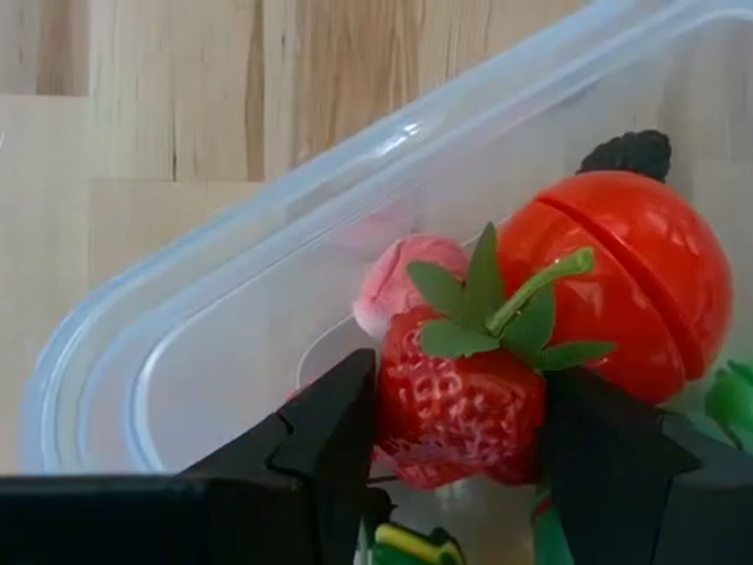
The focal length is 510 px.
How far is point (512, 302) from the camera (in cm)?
9.8
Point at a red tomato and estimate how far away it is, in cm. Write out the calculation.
Pixel: (650, 305)
Endpoints: (549, 189), (704, 371)
Size in pixels = √((704 − 549)² + (371 − 189)²) = 239 px
Real size ≈ 5.1 cm
Distance from the camera = focal length × real size / size in pixels = 510 × 5.1 / 239 = 10.9 cm
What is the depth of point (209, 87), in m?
0.140
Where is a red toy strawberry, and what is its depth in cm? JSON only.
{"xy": [468, 353], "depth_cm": 9.0}
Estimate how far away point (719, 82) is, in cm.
16.2
